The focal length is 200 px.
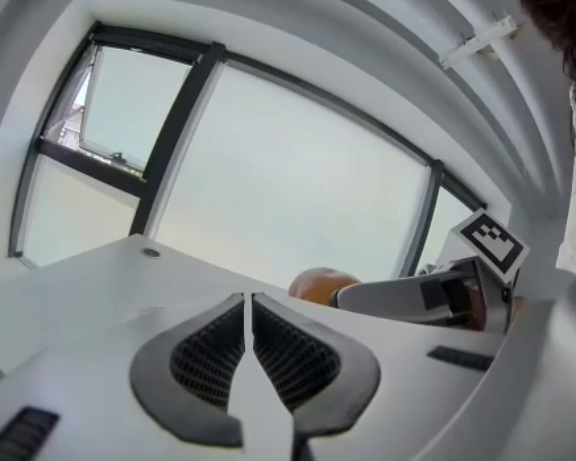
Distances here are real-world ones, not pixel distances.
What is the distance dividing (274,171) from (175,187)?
0.538 m

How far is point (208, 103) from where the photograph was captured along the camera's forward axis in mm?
870

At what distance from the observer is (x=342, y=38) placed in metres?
0.683

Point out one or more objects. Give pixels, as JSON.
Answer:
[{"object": "food", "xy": [324, 287]}]

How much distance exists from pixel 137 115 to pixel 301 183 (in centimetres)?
107.7

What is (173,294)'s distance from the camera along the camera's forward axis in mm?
392

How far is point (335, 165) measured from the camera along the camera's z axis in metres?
1.137

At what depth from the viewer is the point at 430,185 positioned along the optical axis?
52.07 inches

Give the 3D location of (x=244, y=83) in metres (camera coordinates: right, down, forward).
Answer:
(-0.219, -0.819, 0.903)

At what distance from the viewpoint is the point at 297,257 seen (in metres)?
1.166

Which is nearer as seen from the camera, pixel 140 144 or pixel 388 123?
pixel 140 144

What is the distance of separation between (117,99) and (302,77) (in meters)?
1.156

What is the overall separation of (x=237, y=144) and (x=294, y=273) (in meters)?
0.796

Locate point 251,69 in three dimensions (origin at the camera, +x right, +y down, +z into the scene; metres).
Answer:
(-0.176, -0.895, 0.871)

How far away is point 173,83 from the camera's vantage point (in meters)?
0.819

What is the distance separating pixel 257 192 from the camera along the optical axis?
1.033 m
